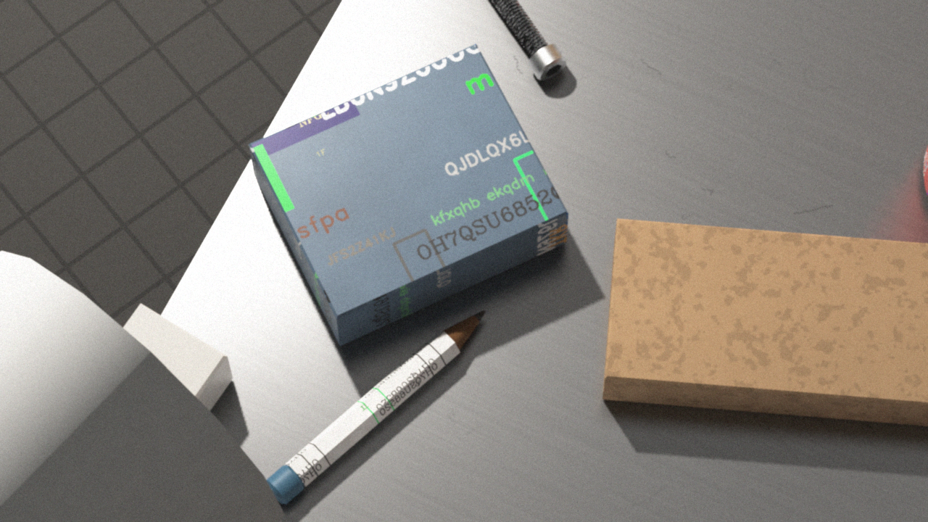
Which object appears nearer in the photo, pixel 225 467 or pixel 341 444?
pixel 225 467

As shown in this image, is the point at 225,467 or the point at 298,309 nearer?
the point at 225,467

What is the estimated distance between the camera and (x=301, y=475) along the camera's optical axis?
0.97 meters

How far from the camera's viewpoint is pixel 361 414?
3.195 ft

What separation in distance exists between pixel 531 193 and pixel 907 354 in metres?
0.14

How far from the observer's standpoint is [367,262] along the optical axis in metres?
0.97

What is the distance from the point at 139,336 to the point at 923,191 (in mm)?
277

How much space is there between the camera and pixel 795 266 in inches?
38.54

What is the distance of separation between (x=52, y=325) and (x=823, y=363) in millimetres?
435

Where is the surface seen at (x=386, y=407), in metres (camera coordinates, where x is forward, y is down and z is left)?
(0.977, 0.049, 0.026)

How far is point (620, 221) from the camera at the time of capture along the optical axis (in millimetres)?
985

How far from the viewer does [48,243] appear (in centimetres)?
100.9

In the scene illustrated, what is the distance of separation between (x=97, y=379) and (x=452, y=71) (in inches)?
17.27

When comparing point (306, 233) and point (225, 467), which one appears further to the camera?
point (306, 233)

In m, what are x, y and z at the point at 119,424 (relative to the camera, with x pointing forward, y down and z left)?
(0.576, 0.032, 0.068)

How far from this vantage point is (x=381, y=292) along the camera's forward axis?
38.21 inches

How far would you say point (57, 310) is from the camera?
58.3 cm
